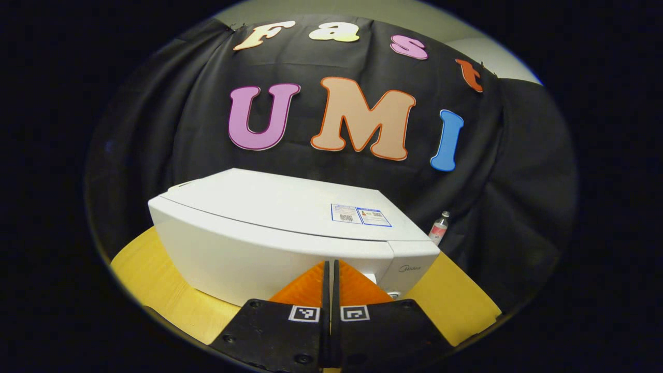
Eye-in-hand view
| distance from camera to the boxy white microwave oven at (290, 233) | 16 centimeters |
| point (250, 147) depth from viewpoint | 55 centimeters |
| point (415, 271) camera range | 16 centimeters |
| depth of point (295, 200) | 25 centimeters |
| camera range to point (416, 216) | 62 centimeters |
